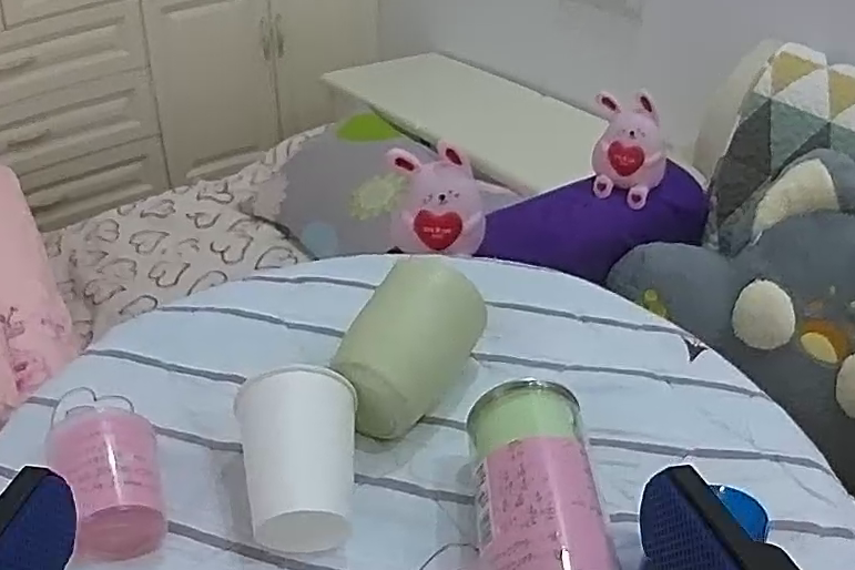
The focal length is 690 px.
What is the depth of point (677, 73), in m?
1.259
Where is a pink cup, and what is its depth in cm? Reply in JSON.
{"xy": [105, 448], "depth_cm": 35.0}
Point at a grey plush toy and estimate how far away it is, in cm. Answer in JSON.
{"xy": [852, 318], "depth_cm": 68.6}
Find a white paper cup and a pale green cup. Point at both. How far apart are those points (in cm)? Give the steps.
White paper cup: pixel (297, 414), depth ~ 36.2 cm
Pale green cup: pixel (408, 343), depth ~ 41.2 cm
Offset in the image plane ~ 7.2 cm
Depth offset = 41.2 - 36.2 = 5.0 cm
Straight-line distance = sqrt(offset in the image plane**2 + depth offset**2) = sqrt(7.2**2 + 5.0**2) = 8.8 cm
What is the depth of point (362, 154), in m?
1.398
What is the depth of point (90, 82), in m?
1.826
